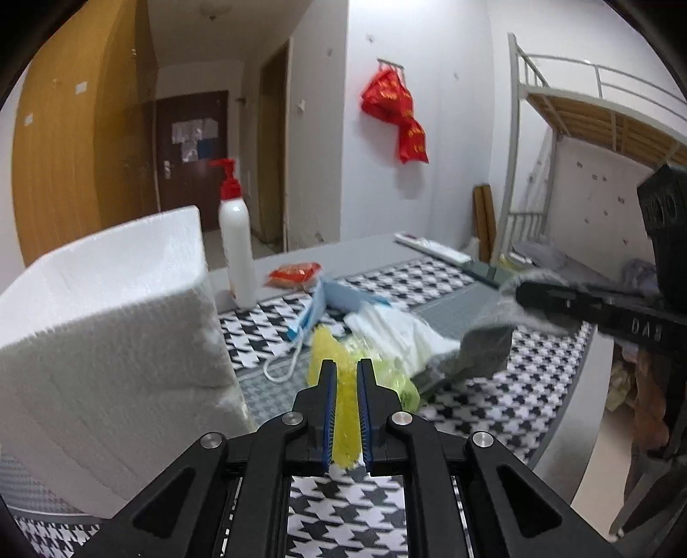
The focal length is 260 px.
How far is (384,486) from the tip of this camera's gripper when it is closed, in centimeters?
10.5

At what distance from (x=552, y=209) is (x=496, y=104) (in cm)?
107.9

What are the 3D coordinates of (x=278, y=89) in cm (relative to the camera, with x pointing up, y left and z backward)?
(207.4, 66.5, -194.3)

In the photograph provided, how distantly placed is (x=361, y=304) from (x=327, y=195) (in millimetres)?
1303

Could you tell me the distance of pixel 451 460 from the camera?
2.45 inches

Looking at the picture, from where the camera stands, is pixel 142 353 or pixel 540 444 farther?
pixel 540 444

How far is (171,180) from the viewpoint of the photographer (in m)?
2.67

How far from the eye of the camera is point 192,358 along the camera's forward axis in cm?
8.1

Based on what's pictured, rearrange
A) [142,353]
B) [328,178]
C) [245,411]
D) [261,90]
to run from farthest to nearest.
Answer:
1. [261,90]
2. [328,178]
3. [245,411]
4. [142,353]

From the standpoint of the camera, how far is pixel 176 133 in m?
2.40

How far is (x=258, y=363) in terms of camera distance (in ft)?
0.85

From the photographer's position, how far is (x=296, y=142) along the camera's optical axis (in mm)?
1618

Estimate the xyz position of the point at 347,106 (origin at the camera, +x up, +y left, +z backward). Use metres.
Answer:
(0.991, -0.012, -1.103)

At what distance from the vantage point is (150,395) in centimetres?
7.5

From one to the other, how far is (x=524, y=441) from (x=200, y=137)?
3.91 m

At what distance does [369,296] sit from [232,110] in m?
3.78

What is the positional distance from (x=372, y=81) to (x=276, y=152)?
1.57 meters

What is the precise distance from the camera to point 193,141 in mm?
2594

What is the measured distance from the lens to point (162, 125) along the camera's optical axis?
223.0 centimetres

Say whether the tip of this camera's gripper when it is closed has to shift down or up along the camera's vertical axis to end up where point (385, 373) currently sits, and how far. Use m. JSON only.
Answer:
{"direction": "down", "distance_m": 0.022}

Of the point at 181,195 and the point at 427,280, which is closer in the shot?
the point at 427,280

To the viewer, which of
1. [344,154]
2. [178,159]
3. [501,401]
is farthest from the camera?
[178,159]

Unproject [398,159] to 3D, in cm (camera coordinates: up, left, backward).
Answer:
(83.8, -31.8, -141.2)

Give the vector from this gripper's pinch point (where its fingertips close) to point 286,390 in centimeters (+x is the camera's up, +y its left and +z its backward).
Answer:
(-5.0, 5.5, -10.0)

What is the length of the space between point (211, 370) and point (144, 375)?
27 millimetres

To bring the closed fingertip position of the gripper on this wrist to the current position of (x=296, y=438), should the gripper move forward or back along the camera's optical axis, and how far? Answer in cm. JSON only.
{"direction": "back", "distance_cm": 5.8}

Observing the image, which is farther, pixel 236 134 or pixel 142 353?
pixel 236 134
